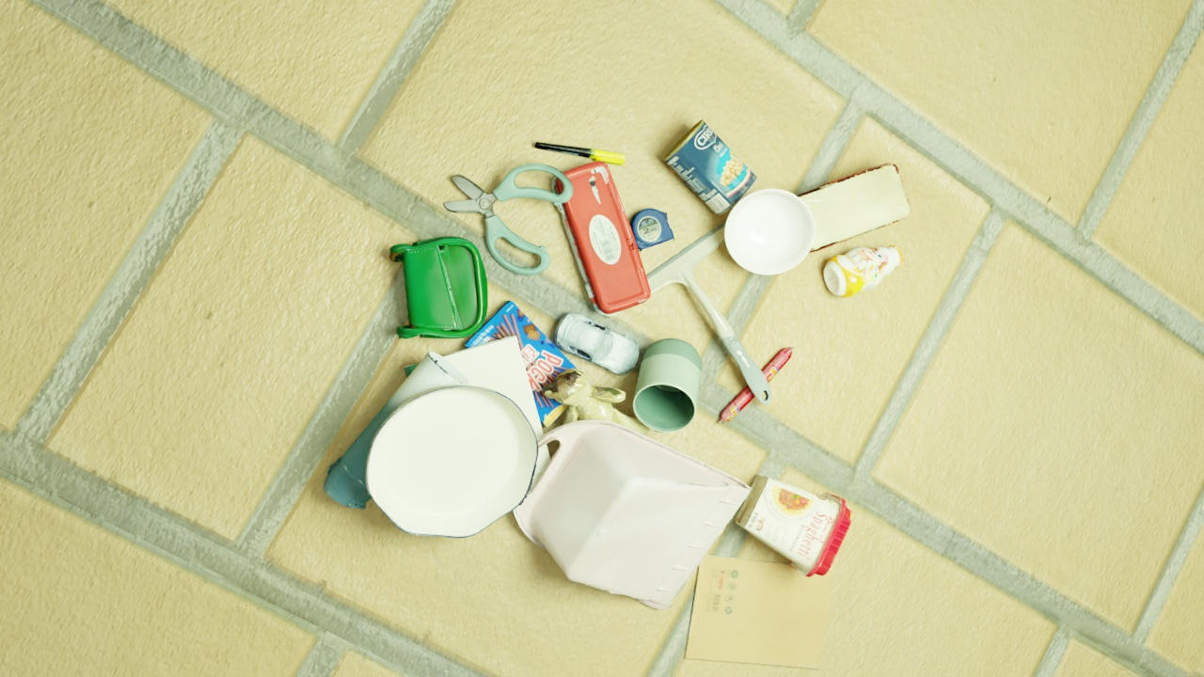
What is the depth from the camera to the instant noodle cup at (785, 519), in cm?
118.9
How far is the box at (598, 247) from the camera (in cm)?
115.2
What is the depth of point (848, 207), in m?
1.172
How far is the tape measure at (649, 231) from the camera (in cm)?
117.7
